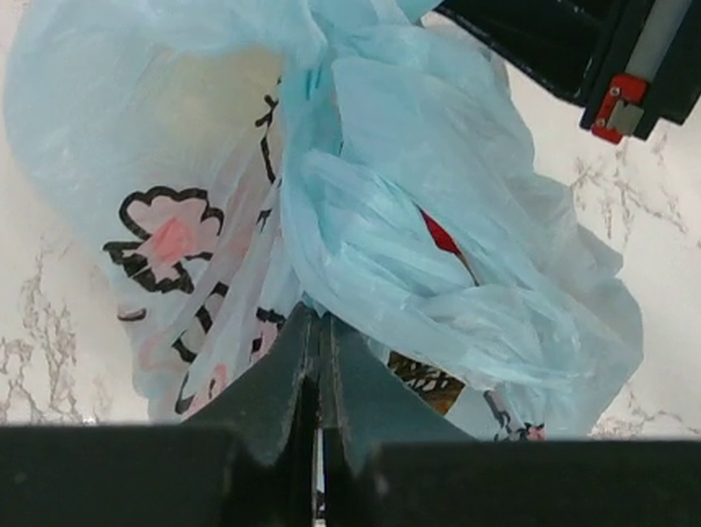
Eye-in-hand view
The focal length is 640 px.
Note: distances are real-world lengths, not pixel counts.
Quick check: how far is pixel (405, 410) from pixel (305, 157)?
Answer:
6.9 centimeters.
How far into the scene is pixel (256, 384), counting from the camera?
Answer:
9.6 centimeters.
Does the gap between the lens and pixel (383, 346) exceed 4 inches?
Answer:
Yep.
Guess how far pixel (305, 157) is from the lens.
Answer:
13.8 centimeters.
